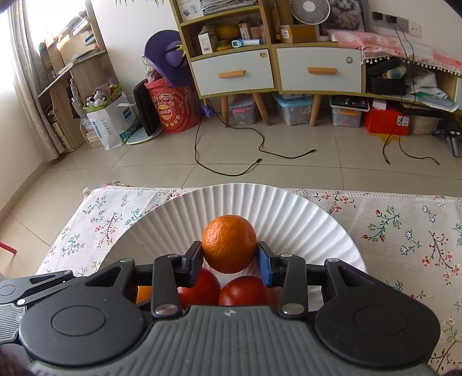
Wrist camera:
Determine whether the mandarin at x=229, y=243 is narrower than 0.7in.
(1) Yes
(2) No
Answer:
2
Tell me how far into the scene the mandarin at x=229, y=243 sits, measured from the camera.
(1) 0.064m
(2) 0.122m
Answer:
2
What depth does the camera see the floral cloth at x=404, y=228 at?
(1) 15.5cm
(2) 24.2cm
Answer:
1
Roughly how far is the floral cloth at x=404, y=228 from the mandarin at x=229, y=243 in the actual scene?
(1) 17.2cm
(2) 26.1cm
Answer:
1
